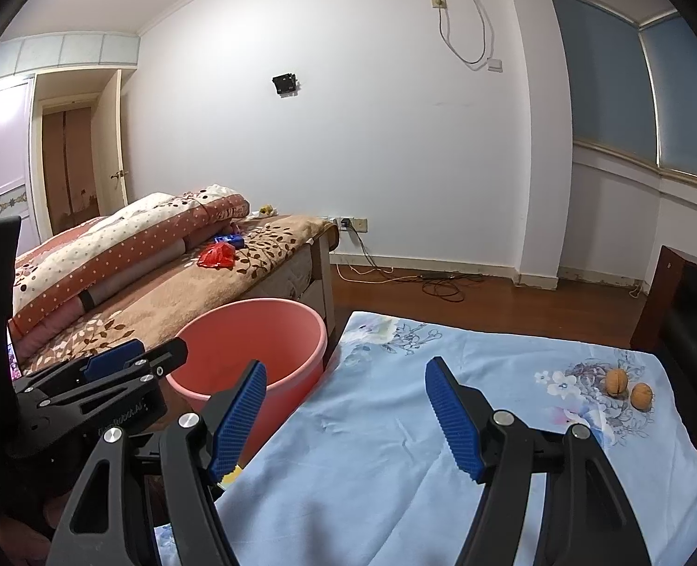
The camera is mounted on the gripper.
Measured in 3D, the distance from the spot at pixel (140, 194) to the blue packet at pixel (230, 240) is 250.7 cm.
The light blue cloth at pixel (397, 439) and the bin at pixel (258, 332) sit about 28.9 cm from each other.
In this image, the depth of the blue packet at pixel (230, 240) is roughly 71.1 cm.
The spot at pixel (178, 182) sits 205.7 cm from the camera.
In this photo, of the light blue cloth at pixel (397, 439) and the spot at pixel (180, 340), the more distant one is the light blue cloth at pixel (397, 439).
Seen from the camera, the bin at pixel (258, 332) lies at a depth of 44.5 cm.
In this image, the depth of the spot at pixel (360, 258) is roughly 187.3 cm.
